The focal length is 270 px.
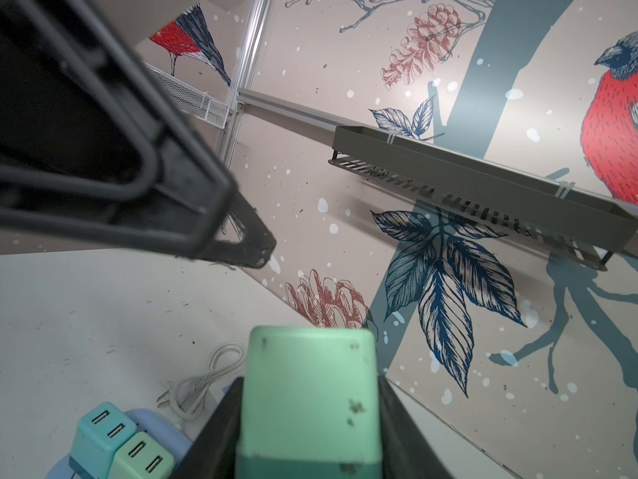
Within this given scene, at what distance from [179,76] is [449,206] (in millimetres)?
650

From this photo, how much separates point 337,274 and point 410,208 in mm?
215

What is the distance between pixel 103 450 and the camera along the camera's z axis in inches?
8.01

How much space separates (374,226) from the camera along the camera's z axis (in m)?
0.607

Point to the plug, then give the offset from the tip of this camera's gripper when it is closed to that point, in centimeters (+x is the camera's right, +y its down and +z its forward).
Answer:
(310, 394), offset (0.2, -0.8, -1.8)

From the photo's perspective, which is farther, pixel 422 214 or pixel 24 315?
pixel 422 214

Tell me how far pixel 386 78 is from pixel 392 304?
0.459 meters

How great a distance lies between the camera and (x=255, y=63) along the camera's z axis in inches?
28.88

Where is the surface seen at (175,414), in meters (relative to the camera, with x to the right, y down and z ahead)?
(-0.174, 0.198, 0.322)

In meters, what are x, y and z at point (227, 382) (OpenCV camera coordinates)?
(-0.134, 0.195, 0.391)

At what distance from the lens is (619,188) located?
423 mm

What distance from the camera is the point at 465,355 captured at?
52.7 centimetres

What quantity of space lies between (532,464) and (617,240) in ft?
1.307

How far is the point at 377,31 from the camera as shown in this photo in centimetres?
59.0

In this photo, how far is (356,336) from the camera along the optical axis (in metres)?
0.083

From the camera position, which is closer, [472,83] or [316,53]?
[472,83]

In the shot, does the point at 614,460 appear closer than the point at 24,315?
No

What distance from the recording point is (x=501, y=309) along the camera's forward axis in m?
0.499
